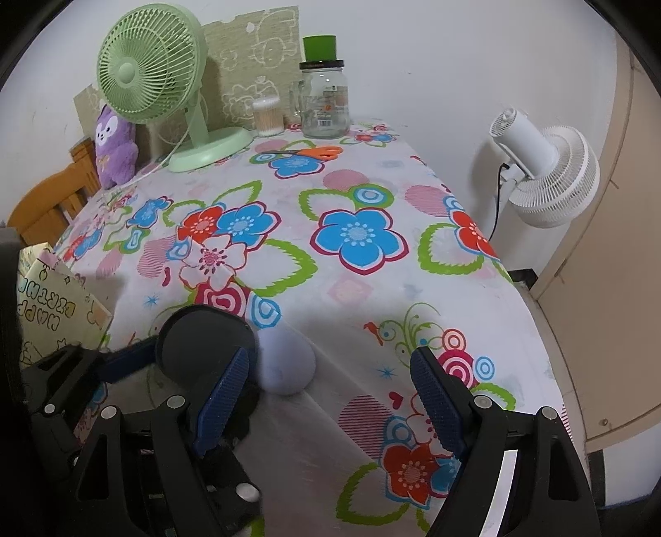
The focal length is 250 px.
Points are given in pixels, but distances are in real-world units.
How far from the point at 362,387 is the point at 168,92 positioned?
1.366ft

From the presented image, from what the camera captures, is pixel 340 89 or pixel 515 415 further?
pixel 340 89

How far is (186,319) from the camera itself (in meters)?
0.154

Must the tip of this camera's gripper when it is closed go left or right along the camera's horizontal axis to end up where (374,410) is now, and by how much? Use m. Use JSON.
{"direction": "right", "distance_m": 0.024}

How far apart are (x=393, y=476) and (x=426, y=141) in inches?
25.42

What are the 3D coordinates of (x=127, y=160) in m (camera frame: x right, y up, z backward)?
(-0.428, 0.261, -0.369)

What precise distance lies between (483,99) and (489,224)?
1.445 ft

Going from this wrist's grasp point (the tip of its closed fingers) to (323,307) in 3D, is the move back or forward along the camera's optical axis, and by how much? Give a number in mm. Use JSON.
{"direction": "forward", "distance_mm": 40}

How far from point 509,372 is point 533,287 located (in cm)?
123.7

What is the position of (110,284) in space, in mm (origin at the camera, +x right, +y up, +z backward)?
(-232, -2, -197)

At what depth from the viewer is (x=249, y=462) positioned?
0.107 meters

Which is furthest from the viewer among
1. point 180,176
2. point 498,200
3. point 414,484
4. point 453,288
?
point 498,200

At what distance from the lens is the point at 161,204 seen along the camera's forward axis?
289mm

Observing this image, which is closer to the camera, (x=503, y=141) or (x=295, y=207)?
(x=295, y=207)

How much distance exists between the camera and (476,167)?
1.865ft

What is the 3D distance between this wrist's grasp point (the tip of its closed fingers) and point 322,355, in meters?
0.020

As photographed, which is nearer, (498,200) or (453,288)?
(453,288)

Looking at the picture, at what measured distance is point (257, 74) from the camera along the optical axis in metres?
0.375

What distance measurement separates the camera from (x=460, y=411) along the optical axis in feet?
0.225

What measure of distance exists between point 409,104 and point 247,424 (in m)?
0.624

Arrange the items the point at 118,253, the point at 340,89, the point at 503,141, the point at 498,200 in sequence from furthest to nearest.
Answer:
the point at 498,200, the point at 503,141, the point at 340,89, the point at 118,253

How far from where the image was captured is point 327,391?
133 mm

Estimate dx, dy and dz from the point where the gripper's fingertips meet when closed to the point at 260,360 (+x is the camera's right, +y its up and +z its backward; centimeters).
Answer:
(-4.2, -1.0, -1.5)

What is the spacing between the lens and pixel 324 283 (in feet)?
0.599

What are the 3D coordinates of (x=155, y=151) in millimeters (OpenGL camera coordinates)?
(-422, 321, -454)

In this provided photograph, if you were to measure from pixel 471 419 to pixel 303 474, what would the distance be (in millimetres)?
89

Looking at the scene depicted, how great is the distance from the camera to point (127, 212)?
295mm
